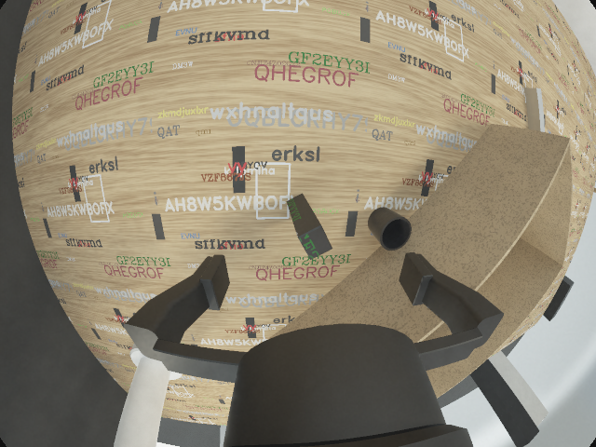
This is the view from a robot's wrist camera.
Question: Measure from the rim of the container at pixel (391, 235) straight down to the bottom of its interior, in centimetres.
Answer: 2.6

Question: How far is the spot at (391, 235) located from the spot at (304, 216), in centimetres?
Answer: 11.4

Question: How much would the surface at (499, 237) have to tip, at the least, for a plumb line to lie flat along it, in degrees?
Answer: 0

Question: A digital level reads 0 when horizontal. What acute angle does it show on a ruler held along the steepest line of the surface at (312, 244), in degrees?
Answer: 0

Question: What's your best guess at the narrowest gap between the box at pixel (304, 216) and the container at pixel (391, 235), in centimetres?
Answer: 5.9

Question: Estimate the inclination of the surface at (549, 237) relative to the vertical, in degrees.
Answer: 0

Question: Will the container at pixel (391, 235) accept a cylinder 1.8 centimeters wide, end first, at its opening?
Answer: yes

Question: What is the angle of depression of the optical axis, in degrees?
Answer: 66

